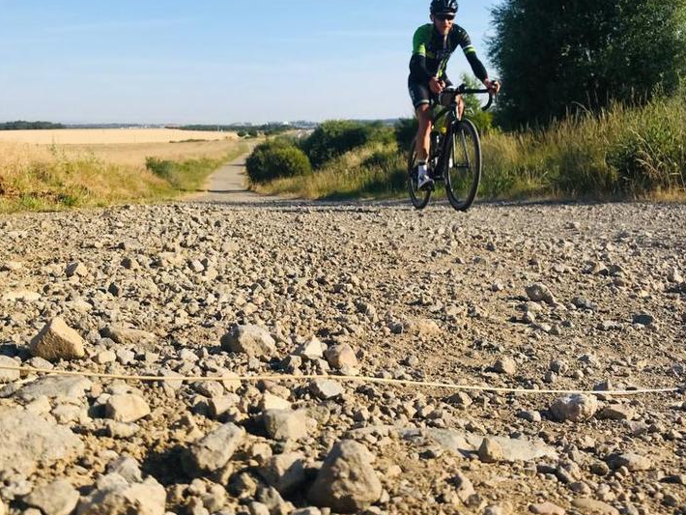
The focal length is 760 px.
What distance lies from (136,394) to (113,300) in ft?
4.71

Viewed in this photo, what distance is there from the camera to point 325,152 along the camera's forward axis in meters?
48.3

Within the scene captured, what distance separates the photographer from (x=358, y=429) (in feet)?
8.07

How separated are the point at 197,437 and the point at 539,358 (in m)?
1.76

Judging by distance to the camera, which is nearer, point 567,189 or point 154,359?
point 154,359

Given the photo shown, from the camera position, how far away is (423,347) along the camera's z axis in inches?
140

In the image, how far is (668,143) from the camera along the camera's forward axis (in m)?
10.5

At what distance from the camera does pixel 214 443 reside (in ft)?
7.08

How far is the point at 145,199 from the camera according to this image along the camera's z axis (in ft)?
55.3

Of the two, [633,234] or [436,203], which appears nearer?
[633,234]

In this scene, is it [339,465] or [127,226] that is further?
[127,226]

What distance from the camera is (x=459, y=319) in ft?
13.0

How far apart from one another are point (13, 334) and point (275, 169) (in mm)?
40408

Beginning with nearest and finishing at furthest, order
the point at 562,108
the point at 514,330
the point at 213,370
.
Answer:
the point at 213,370 → the point at 514,330 → the point at 562,108

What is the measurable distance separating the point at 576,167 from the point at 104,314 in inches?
364

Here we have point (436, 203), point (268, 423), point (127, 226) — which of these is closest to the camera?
point (268, 423)

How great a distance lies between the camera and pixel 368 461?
2052mm

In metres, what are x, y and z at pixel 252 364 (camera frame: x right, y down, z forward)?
(-0.36, 0.43, 3.05)

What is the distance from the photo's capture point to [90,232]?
5879 mm

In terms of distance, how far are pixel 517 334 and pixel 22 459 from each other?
245cm

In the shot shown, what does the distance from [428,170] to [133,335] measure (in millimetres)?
5678

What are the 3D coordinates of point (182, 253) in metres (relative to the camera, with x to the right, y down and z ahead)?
(-1.08, -0.03, 5.08)

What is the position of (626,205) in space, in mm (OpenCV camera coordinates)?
(3373, -624, 9048)
